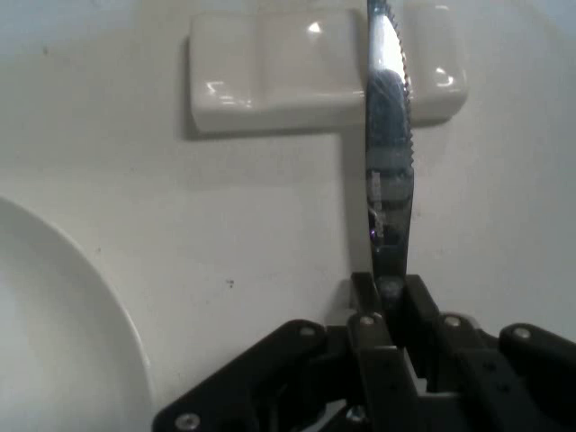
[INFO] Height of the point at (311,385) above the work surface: 77 mm
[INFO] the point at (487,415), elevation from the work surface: 113 mm
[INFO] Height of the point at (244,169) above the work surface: 0 mm
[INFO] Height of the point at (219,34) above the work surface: 18 mm
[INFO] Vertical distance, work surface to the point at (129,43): 0 mm
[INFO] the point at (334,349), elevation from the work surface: 74 mm
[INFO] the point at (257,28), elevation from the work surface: 19 mm
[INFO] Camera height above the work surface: 212 mm
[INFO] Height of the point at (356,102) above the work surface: 20 mm
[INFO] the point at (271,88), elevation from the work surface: 21 mm
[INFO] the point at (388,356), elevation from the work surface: 94 mm
